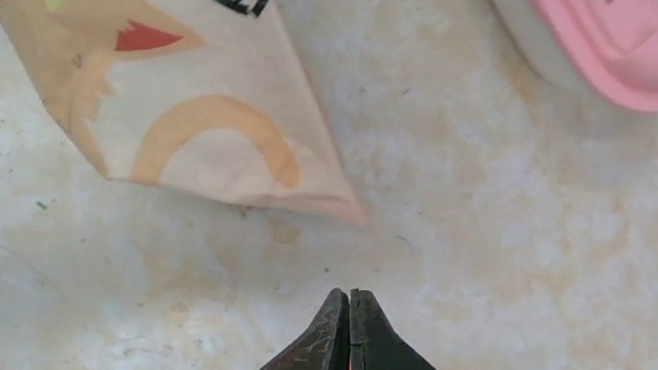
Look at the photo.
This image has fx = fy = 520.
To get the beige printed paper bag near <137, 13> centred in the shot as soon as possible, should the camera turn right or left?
Left
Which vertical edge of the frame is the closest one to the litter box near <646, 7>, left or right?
Right
